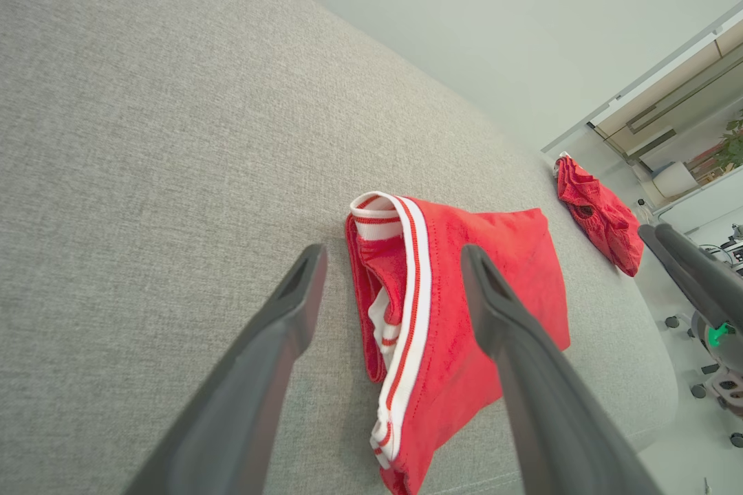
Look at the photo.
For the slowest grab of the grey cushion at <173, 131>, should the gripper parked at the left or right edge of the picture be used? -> Right
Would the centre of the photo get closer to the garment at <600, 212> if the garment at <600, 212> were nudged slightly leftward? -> Yes
